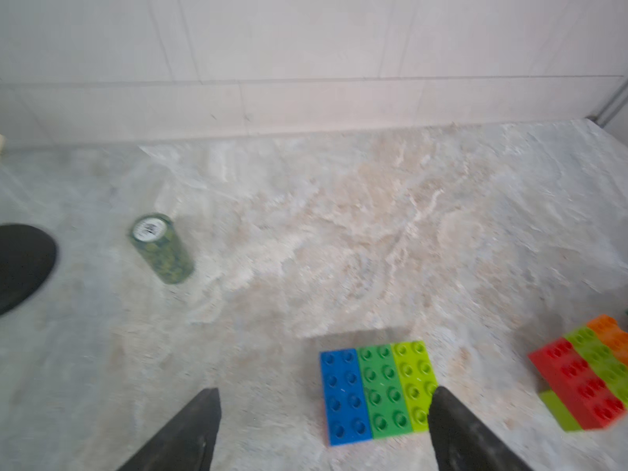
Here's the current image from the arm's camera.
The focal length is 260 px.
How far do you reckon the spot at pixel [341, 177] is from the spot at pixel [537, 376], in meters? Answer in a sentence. The distance from the spot at pixel [341, 177] to the spot at pixel [537, 376] is 0.32 meters.
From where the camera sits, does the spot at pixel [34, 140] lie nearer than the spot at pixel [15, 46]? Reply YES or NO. NO
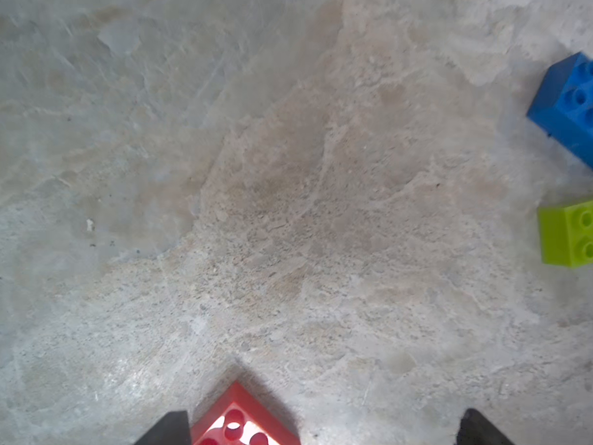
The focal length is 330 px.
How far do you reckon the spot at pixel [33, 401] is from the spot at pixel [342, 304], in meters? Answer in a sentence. The distance from the spot at pixel [33, 401] to the spot at pixel [342, 304] is 0.14 meters.
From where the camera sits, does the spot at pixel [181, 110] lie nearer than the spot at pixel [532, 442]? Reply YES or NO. YES
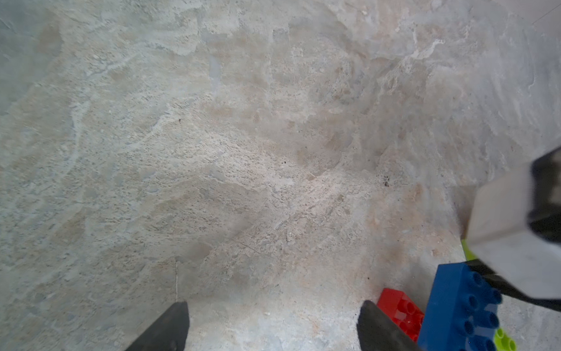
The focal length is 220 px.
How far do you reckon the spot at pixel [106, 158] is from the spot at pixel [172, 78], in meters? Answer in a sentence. The distance from the spot at pixel [106, 158] to the spot at pixel [172, 78] is 0.07 meters.
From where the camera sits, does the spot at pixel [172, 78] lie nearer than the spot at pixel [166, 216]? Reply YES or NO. NO
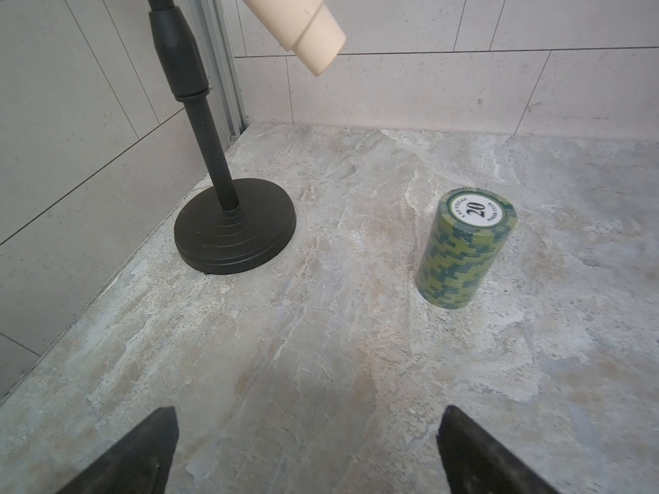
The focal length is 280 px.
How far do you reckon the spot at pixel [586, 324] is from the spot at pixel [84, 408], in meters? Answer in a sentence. The distance from the spot at pixel [586, 324] to the spot at pixel [84, 408] is 0.32 meters.
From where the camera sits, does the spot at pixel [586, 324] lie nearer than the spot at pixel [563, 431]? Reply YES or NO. NO
